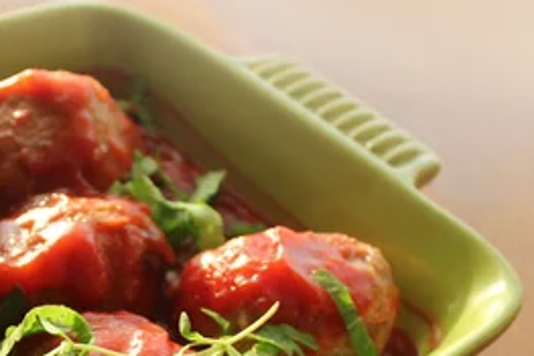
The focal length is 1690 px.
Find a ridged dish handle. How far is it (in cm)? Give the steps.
Location: (350, 119)
Edge pixels: (250, 57), (435, 175)
Size in pixels = sqrt((435 - 250)**2 + (175 - 57)**2) = 219 px
Actual size ~ 4.7 cm
Depth = focal length * actual size / size in pixels = 1690 * 4.7 / 219 = 36.3 cm
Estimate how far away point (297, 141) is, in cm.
35.1
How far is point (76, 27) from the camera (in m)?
0.374
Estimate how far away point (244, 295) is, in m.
0.313
